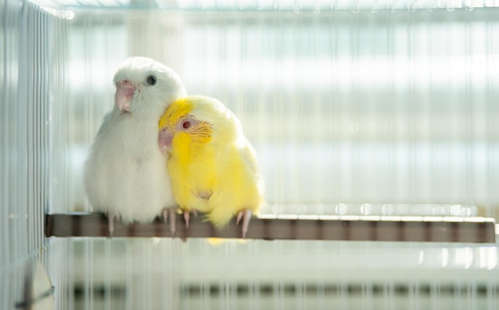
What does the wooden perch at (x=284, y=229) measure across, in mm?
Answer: 14 millimeters
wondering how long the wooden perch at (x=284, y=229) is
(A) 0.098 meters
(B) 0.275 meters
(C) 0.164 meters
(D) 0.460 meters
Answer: B
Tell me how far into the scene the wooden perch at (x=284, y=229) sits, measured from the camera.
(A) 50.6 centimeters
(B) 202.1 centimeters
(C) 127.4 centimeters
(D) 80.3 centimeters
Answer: A
